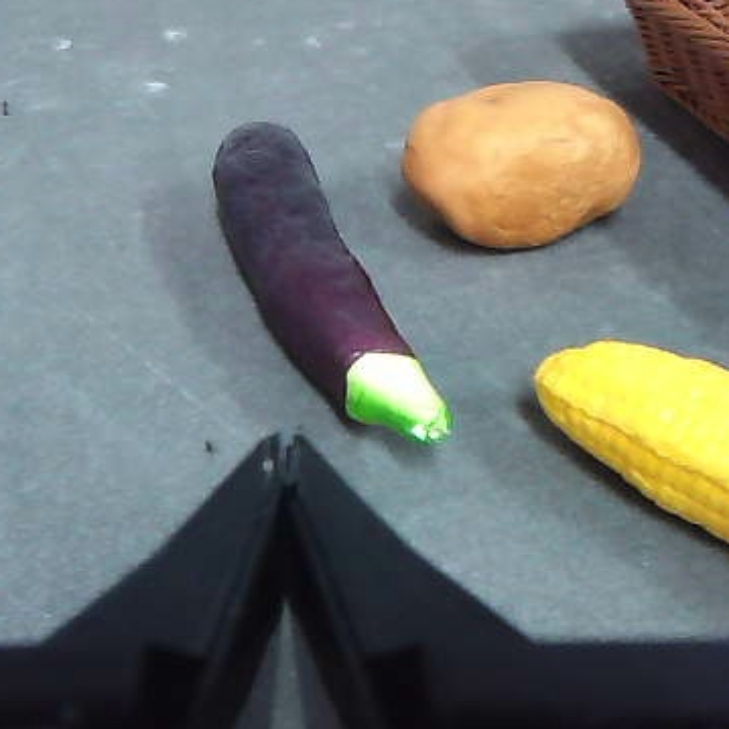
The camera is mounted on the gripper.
Q1. What does the brown potato at (518,161) measure across? Report lengths in meters. Number only.
A1. 0.062

Q2. Estimate the camera's range to the dark purple eggplant at (311,287). Report lengths in meters. Number only.
A2. 0.288

Q3. Compute the depth of the brown potato at (518,161) in camera coordinates. Report lengths in meters. Number only.
A3. 0.332

Q4. What gripper opening do I need for the dark purple eggplant at (311,287)? Report lengths in meters. Number only.
A4. 0.037

Q5. Looking at this picture, how long is the brown potato at (518,161)? Report lengths in meters. Number only.
A5. 0.089

